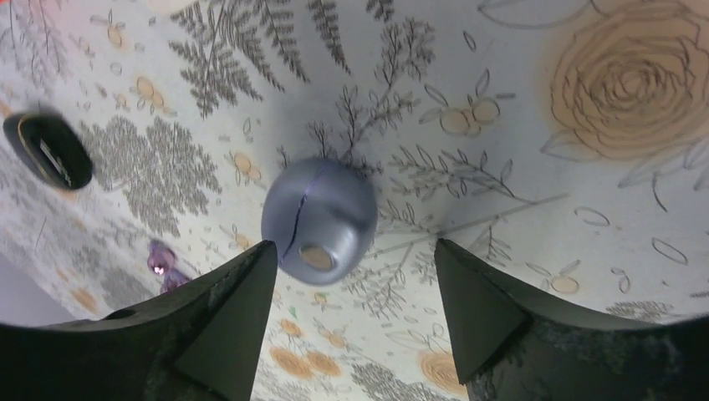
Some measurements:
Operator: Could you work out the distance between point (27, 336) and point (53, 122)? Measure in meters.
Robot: I'd say 0.244 meters.
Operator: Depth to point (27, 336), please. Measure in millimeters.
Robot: 41 millimeters.
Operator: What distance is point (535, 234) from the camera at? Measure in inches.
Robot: About 5.1 inches.
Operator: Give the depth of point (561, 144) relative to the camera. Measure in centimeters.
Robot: 10.9 centimeters or so.
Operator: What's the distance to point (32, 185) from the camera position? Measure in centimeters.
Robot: It's 31.4 centimeters away.
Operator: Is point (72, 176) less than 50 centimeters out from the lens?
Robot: Yes
